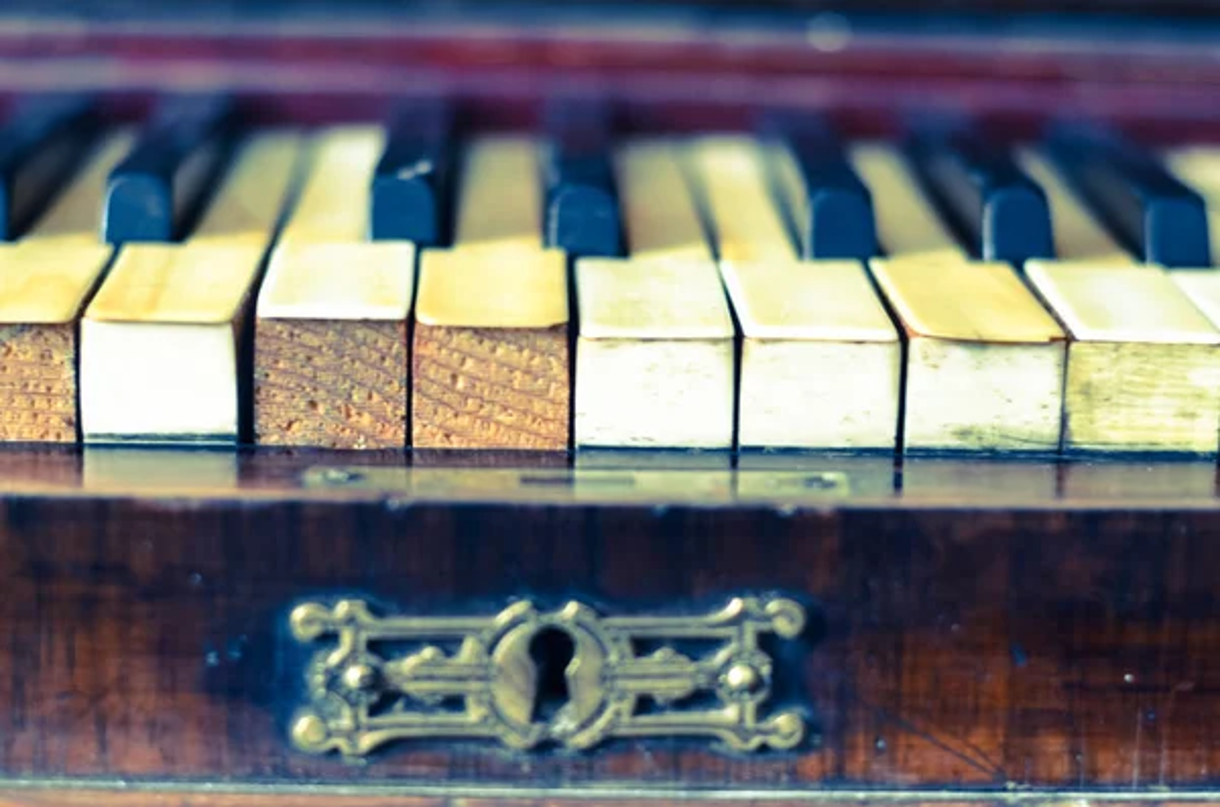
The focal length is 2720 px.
Range to the key lock (cm)? 41.8 centimeters
Range to the worn ivory key @ (336,314) (cm)? 41.2 centimeters
Range to the black piano key @ (1135,196) (cm)? 47.0 centimeters
Range to the point at (303,533) (cm)? 41.0 centimeters
Range to the point at (1168,318) (cm)? 42.3 centimeters
Range to the point at (387,527) (cm)? 40.9 centimeters
Between the worn ivory key @ (336,314) and the key lock @ (539,675), what's the distance (cm)? 6.4 centimeters
Estimate the true distance between the point at (303,533) and the black piano key @ (1135,196). Report lengths in cm. 16.0 centimeters
